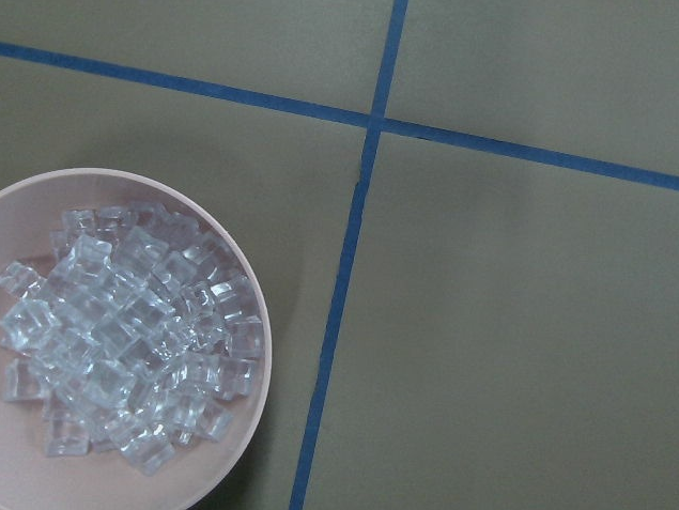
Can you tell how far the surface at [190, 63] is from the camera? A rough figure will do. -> ~0.36 m.
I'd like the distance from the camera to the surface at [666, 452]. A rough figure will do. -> ~0.36 m.
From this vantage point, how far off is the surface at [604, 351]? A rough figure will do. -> ~0.36 m.
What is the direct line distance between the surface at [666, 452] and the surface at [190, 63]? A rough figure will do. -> ~0.45 m.
